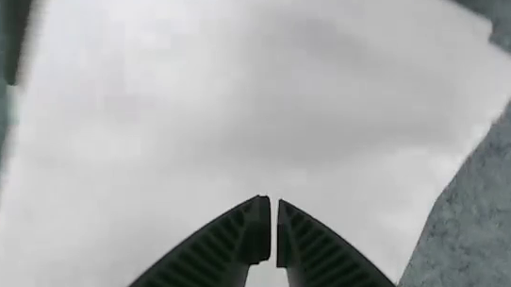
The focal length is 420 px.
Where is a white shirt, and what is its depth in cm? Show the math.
Pixel: (245, 93)
Edge pixels: (17, 85), (448, 182)
Apparent span = √((448 - 17)² + (182 - 85)²) = 442 px
Real span ≈ 19.6 cm
Distance = focal length × real span / apparent span = 420 × 19.6 / 442 = 18.6 cm
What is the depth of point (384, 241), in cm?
21.1
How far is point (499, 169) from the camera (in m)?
0.207
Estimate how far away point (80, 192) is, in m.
0.192
